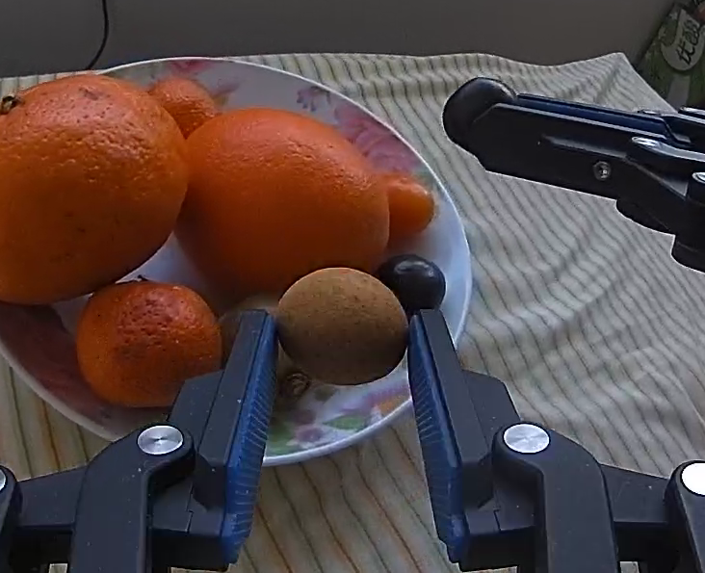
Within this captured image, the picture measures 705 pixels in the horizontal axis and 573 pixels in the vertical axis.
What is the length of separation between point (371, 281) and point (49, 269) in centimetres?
7.8

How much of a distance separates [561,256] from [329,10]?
0.359 meters

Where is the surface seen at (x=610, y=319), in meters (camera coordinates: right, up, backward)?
(0.121, -0.019, -0.261)

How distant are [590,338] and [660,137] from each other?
127 mm

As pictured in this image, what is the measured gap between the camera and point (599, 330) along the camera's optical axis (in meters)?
0.255

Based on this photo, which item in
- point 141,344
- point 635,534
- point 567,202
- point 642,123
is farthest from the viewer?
point 567,202

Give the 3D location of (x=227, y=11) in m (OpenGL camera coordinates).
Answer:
(-0.111, 0.238, -0.469)

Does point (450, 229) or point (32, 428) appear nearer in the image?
point (32, 428)

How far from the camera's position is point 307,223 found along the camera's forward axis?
172mm

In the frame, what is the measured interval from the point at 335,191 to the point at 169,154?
2.03 inches

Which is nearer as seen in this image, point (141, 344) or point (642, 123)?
point (141, 344)

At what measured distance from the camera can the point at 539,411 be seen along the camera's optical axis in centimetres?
22.1

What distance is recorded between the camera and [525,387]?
9.01 inches

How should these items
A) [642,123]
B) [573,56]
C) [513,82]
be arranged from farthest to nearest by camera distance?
1. [573,56]
2. [513,82]
3. [642,123]

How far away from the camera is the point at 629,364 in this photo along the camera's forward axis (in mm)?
247

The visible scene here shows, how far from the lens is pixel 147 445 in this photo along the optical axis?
0.271 ft

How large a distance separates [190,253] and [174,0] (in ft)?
1.169

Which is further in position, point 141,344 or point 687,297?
point 687,297

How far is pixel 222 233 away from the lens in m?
0.172

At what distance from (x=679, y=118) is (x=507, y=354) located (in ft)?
0.377

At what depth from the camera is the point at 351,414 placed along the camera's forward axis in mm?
171

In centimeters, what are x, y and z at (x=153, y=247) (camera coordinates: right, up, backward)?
(-5.3, 0.9, -15.2)

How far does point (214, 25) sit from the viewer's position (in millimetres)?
476
